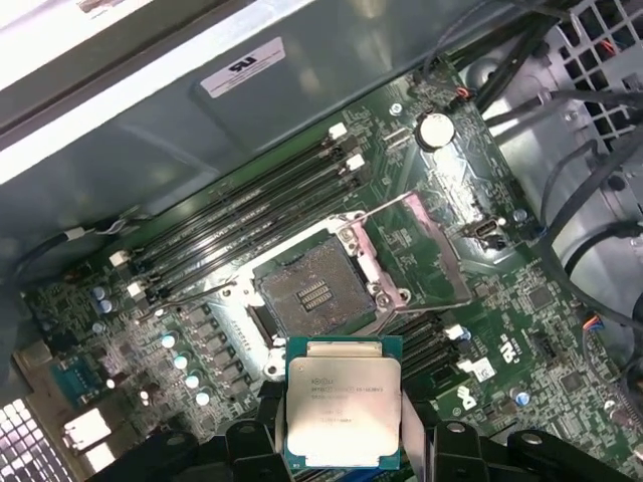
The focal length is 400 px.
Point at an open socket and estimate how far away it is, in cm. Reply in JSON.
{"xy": [313, 291], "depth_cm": 24.7}
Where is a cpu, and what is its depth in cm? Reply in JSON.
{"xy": [344, 405], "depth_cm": 14.5}
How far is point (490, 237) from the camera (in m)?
0.25
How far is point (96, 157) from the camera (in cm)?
13.8
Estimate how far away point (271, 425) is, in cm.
11.3
